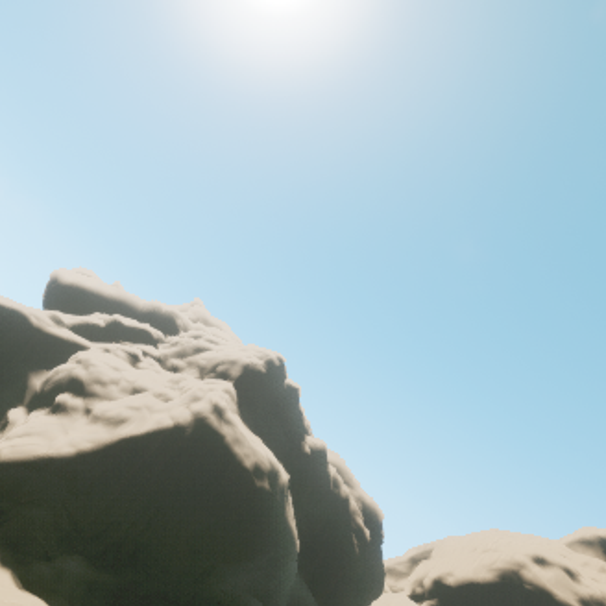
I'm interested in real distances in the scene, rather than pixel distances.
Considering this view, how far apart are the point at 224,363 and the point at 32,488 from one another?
76.8ft

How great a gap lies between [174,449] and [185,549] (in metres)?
6.20

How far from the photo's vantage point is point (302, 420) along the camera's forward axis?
6657 centimetres

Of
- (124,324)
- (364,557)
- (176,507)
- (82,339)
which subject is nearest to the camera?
(176,507)

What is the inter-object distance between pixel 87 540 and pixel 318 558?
2971 cm

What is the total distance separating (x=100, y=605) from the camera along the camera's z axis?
3290 cm

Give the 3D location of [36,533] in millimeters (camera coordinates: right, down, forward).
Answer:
(-15018, 12800, 32194)

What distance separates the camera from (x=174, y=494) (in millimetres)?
38960

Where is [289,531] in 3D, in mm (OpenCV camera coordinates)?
(-1444, 16627, 45018)

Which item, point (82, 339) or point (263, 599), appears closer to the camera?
point (263, 599)

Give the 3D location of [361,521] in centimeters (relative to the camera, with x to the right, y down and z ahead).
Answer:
(552, 2322, 6666)

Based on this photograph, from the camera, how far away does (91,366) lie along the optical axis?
45318 millimetres

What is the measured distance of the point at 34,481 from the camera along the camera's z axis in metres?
34.0

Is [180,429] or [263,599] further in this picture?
[263,599]

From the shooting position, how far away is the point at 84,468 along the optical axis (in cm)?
3661

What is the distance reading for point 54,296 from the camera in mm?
67731

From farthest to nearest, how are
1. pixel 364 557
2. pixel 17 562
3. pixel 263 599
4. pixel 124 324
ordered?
1. pixel 364 557
2. pixel 124 324
3. pixel 263 599
4. pixel 17 562

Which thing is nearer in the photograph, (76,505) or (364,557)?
(76,505)

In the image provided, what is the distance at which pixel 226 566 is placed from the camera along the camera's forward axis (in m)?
39.2

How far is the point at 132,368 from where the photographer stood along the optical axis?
163 feet

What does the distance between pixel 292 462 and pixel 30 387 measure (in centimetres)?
2722

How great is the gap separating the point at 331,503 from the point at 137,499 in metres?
31.0

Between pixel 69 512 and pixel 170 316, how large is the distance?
106 feet
